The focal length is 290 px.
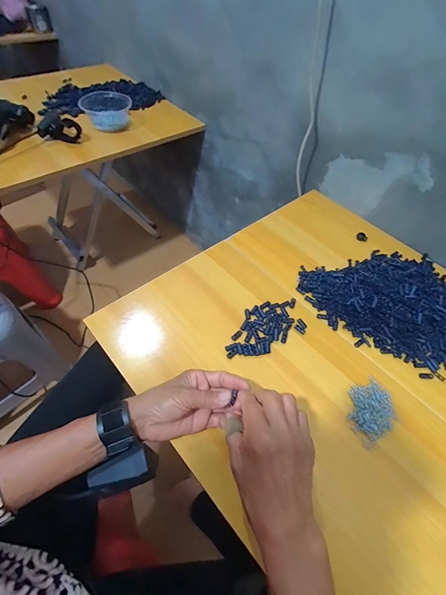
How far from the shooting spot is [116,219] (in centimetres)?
114.8

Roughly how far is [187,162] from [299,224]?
889 mm

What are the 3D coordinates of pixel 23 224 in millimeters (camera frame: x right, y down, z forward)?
(-908, -332, 1315)

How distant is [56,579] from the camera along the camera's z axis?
334 millimetres

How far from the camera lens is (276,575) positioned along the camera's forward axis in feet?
0.71

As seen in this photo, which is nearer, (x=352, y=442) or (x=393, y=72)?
(x=352, y=442)

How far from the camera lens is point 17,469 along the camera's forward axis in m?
0.29

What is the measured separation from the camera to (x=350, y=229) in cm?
62.4

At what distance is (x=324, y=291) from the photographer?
50.2cm

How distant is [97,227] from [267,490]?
112.4cm

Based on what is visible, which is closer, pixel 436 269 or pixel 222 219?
pixel 436 269

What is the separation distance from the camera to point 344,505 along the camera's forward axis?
335 mm

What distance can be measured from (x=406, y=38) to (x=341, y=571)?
30.11 inches

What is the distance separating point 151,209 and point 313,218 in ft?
3.75

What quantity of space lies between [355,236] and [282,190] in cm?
30.4

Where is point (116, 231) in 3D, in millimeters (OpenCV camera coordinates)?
(-436, -269, 1182)

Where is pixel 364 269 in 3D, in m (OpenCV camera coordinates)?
(0.264, -0.052, 0.537)

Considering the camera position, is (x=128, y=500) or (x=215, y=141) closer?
(x=128, y=500)

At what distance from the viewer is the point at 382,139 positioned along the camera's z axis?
0.56 m

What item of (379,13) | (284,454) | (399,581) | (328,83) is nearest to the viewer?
(284,454)

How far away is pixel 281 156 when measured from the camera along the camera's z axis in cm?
75.9

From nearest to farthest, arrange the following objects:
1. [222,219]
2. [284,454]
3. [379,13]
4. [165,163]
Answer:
[284,454], [379,13], [222,219], [165,163]

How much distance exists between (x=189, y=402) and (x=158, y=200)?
1.38 m
